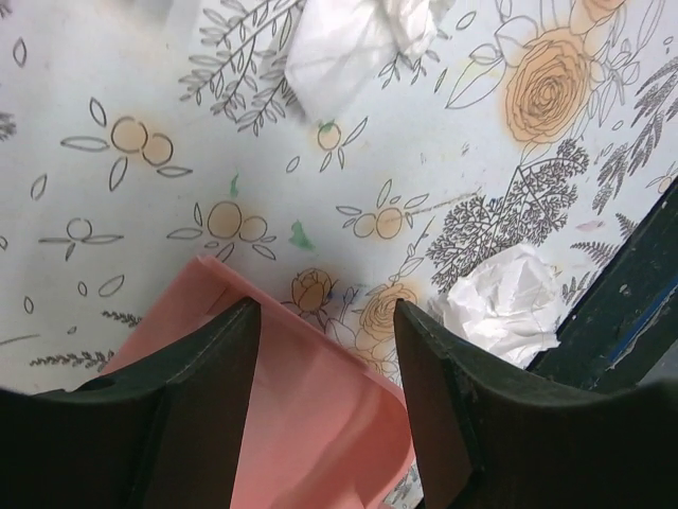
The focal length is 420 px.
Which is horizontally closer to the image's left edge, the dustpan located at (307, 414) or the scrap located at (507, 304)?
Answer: the dustpan
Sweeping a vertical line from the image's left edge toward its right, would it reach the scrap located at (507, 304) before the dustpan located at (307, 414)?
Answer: no
